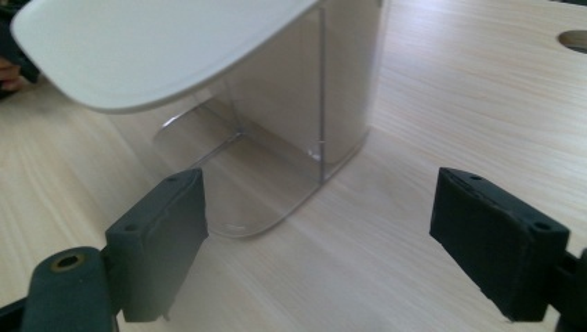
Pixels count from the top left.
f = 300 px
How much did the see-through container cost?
Can't tell from the photo.
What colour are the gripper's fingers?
Black or very dark grey.
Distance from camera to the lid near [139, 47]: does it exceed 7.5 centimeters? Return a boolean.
True
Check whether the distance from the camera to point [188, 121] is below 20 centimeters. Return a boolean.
False
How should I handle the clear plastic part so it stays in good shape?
Gently, avoiding scratches and knocks.
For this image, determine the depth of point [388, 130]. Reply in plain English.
I'd estimate 23.6 centimeters.
